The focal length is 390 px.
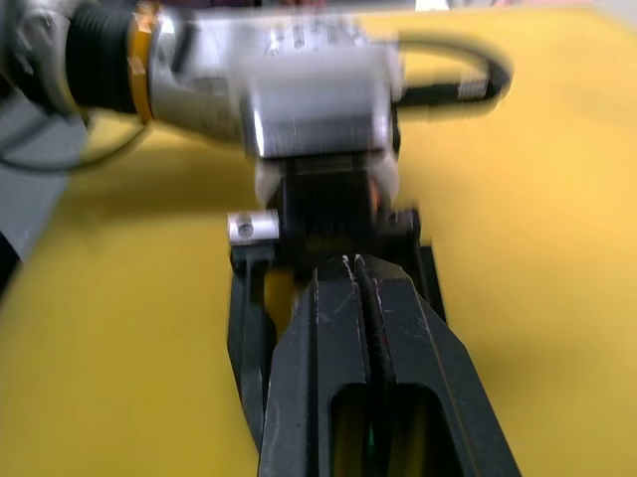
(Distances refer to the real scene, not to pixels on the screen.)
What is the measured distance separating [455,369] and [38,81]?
0.232 metres

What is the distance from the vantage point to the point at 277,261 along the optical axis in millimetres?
146

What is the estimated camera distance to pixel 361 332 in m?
0.064

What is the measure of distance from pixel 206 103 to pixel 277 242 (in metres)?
0.087

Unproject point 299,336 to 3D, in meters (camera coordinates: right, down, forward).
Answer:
(-0.003, 0.017, 0.068)

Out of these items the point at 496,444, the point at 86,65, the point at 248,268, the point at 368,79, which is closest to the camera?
the point at 496,444

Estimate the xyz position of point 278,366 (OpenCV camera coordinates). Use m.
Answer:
(-0.007, 0.021, 0.064)

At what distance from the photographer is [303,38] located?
4.56 inches

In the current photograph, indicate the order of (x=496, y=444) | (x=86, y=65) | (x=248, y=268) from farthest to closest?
(x=86, y=65) → (x=248, y=268) → (x=496, y=444)

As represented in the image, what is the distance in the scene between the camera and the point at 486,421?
56mm

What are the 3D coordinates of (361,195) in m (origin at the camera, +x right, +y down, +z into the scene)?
(0.015, -0.014, 0.132)

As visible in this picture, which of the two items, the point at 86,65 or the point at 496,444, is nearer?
the point at 496,444

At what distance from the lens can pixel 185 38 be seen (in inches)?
7.28

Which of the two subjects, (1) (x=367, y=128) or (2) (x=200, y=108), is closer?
(1) (x=367, y=128)

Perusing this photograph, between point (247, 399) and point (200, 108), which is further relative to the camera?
point (200, 108)

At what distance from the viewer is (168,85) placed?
0.186 meters

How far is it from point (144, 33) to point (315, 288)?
0.569 feet

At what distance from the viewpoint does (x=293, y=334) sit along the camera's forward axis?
69 millimetres

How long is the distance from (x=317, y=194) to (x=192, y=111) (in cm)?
9.8

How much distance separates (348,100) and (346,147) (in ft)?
0.042

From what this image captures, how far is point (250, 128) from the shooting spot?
11.0 cm

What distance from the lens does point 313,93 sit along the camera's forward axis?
0.353 feet

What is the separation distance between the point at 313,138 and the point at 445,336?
68mm
